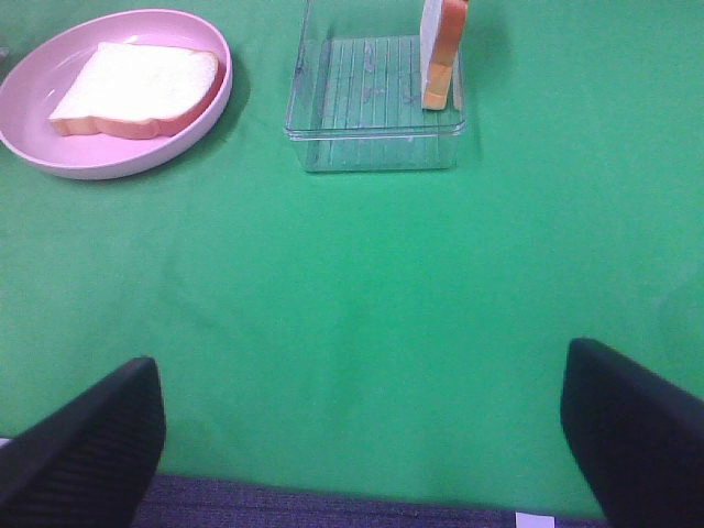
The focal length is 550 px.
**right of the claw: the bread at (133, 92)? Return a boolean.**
False

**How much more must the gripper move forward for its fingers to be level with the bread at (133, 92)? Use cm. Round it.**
38 cm.

